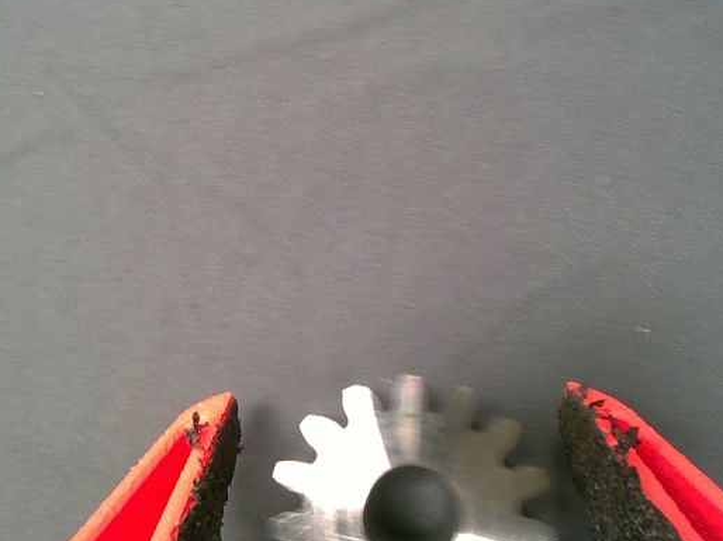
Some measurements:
[request] Which is closer to where the photo was taken from, the point at <158, 193> or the smaller gear seen at <410, 509>? Answer in a sentence.
[reply] The smaller gear seen at <410, 509> is closest.
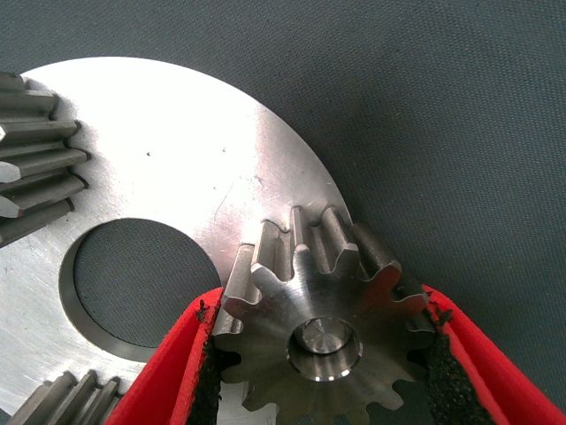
[request] Which is closer to where the photo was taken from, the point at <549, 135> or the gear seen at <323, 332>? Answer in a sentence.
[reply] The gear seen at <323, 332> is closest.
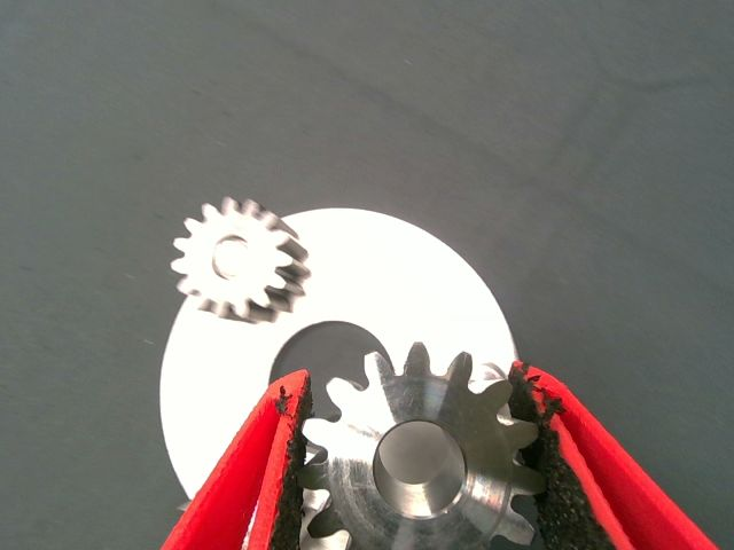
[request] Which is closer to where the photo was taken from, the larger gear seen at <419, 458> or the point at <115, 183>? Answer in a sentence.
[reply] The larger gear seen at <419, 458> is closest.
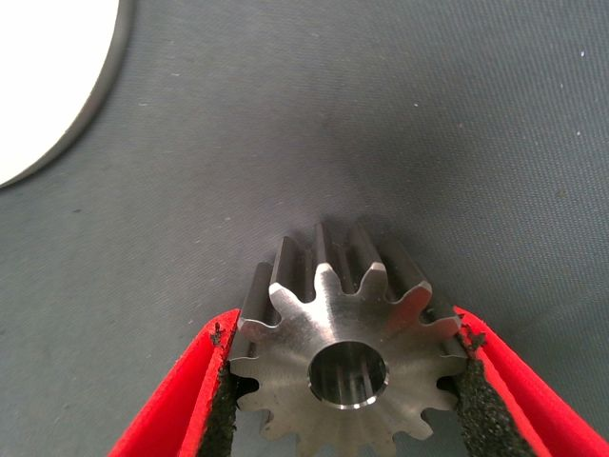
[request] Which is closer to where the photo was taken from, the point at <261, 109> or the point at <367, 307>? Answer in a sentence.
[reply] The point at <367, 307> is closest.
